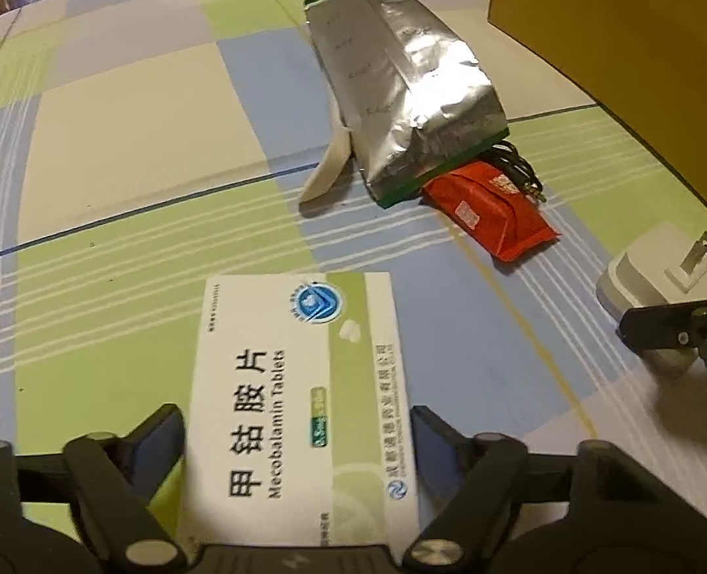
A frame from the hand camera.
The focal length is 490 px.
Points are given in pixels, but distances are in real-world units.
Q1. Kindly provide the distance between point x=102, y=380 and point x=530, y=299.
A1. About 188 mm

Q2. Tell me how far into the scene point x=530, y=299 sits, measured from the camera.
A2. About 213 mm

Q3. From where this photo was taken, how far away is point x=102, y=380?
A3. About 177 mm

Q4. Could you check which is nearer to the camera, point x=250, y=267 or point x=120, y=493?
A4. Point x=120, y=493

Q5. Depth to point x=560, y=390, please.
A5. About 186 mm

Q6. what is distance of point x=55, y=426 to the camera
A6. About 162 mm

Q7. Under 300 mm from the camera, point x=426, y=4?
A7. No

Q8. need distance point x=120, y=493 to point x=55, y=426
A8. About 121 mm

